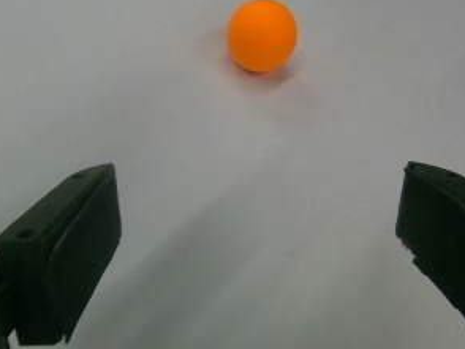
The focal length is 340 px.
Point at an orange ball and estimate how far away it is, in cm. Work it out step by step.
Location: (263, 26)
Edge pixels: (226, 35), (296, 35)
Span in the image = 296 - 226 = 70 px
True span: about 3.8 cm
Distance = focal length * true span / span in the image = 340 * 3.8 / 70 = 18.5 cm
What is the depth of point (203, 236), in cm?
14.5
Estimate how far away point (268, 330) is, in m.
0.13
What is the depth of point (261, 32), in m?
0.18
